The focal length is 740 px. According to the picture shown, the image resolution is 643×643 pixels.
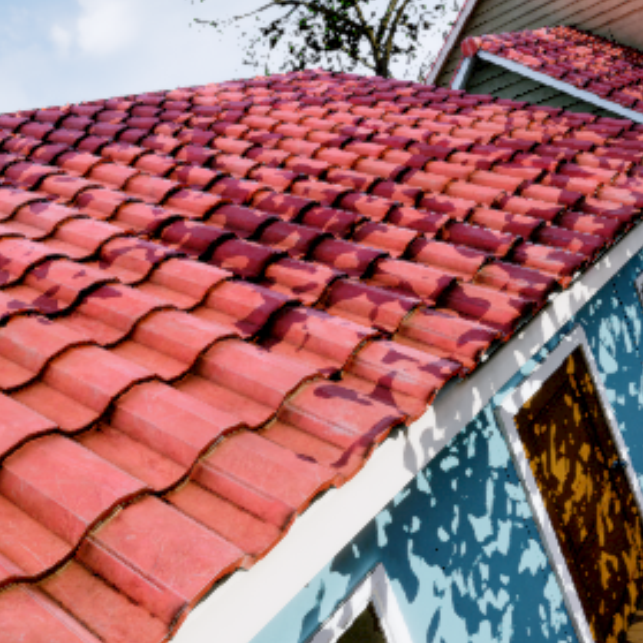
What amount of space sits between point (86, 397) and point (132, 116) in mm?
5613

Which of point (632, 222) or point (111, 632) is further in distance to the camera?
point (632, 222)

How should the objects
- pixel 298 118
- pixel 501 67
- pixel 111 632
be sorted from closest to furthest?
pixel 111 632 → pixel 298 118 → pixel 501 67

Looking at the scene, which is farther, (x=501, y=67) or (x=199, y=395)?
(x=501, y=67)

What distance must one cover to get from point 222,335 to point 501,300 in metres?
1.75

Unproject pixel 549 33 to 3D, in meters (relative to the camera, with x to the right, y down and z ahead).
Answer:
(4.95, -6.32, 15.54)

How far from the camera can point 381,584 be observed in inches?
162

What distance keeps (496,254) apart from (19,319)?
3257mm

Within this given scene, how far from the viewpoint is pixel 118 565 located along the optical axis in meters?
2.59

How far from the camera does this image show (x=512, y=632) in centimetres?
500

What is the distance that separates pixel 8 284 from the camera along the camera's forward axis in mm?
4419

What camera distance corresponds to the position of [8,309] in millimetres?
3918

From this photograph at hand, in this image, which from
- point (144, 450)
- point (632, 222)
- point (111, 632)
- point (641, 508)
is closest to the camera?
point (111, 632)

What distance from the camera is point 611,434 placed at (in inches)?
262

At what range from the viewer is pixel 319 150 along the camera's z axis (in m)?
7.36

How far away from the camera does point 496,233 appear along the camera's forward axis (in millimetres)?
5491

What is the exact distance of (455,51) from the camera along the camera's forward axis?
18.8m

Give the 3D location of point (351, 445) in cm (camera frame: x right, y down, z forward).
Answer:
(12, 52, 327)

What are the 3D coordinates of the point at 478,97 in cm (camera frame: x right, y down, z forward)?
(228, -331, 1053)

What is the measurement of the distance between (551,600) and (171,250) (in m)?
3.59

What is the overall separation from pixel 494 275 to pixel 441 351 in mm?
1093

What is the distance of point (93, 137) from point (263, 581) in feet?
18.4
